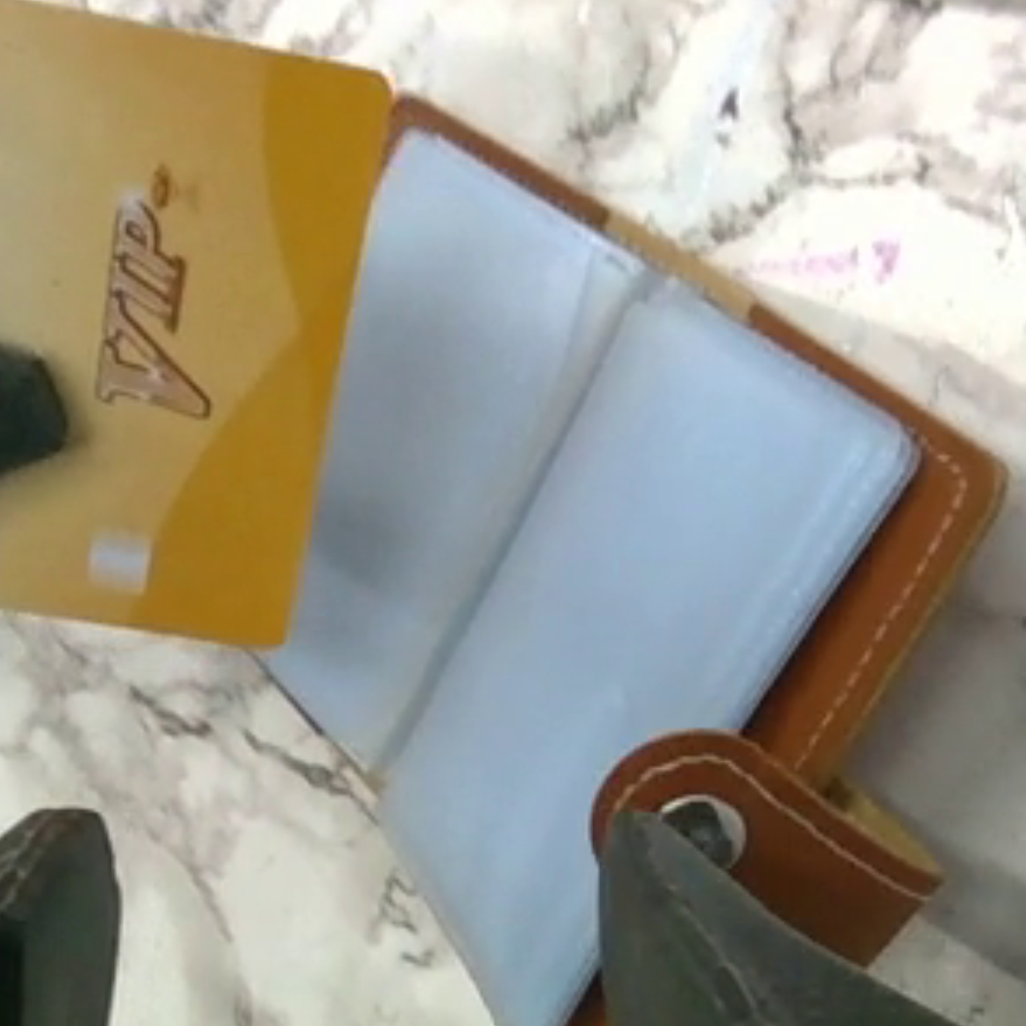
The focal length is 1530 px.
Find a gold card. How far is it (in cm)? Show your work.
Pixel: (162, 152)
Endpoints: (70, 613), (181, 32)
Apparent span = √((181 − 70)² + (613 − 32)²) = 592 px
True span ≈ 8.0 cm
Depth = focal length × true span / apparent span = 1530 × 8.0 / 592 = 20.7 cm
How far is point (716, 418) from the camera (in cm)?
19.5
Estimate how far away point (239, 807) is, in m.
0.30
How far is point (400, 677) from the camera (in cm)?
25.1
